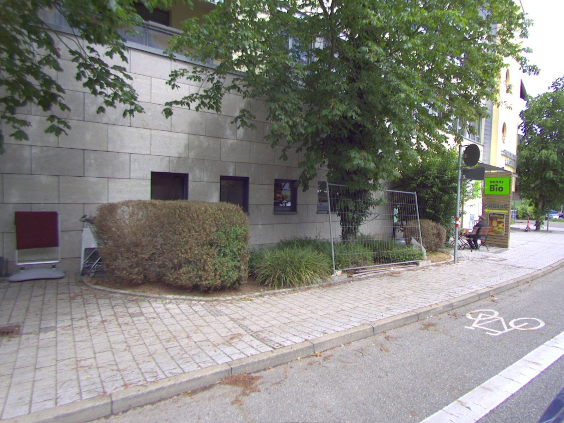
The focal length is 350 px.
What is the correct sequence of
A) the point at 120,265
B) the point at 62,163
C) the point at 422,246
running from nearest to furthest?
the point at 120,265
the point at 62,163
the point at 422,246

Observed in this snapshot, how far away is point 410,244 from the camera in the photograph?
1112 cm

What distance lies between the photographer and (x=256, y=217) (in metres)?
9.02

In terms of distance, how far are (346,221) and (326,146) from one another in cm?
183

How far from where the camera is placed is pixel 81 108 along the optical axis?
680 cm

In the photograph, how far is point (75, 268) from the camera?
273 inches

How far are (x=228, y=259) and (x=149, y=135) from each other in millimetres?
3471

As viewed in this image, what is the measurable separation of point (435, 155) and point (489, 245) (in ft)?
17.5

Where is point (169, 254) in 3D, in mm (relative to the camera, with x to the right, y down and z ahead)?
(-1784, 656, 5683)

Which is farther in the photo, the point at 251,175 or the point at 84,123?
the point at 251,175

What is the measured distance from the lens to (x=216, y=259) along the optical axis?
5.55 m

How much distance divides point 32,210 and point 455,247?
1287 centimetres

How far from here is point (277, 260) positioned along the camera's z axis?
6602 millimetres

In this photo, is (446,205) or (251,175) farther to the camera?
(446,205)

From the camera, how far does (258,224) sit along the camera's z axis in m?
9.06

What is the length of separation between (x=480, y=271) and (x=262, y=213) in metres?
5.60

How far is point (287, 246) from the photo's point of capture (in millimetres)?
8100

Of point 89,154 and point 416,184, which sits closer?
point 89,154

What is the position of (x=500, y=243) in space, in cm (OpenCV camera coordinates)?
(879, 125, 1370)

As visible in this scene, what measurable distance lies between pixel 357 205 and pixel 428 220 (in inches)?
156

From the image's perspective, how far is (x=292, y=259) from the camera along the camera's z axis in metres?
6.86

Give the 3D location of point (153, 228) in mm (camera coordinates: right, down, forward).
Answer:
(-2050, 259, 5717)

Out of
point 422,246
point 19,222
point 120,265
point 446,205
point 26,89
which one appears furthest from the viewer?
point 446,205
